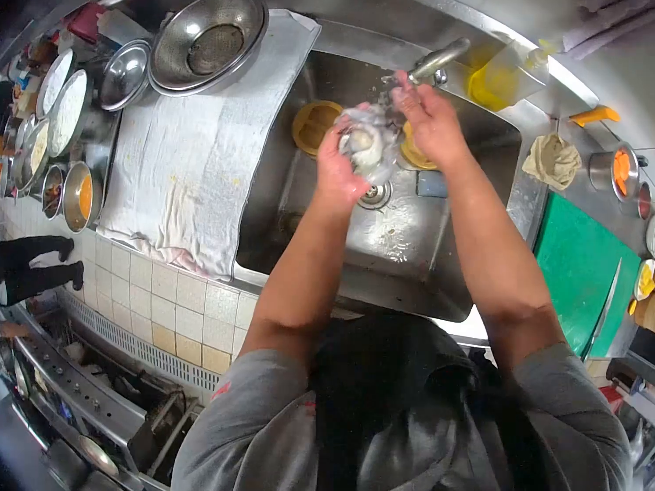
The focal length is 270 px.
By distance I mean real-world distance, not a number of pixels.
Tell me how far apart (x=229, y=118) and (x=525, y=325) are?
0.577 m

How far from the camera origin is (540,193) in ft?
1.493

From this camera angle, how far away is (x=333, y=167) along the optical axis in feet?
1.242

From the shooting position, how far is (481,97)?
1.334ft

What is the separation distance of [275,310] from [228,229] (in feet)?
0.771

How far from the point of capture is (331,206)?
38.6cm

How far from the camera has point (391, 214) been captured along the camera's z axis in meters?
0.782

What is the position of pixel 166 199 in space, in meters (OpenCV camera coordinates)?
(-0.343, -0.096, 0.493)

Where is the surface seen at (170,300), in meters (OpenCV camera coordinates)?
(-0.959, 0.324, 1.418)

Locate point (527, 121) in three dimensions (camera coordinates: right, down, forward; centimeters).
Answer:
(43.2, -28.5, 43.2)

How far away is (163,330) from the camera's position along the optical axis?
1457 mm

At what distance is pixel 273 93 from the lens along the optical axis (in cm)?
44.5

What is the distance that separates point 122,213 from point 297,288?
468mm

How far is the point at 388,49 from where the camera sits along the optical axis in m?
0.428

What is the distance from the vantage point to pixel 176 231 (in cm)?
50.2
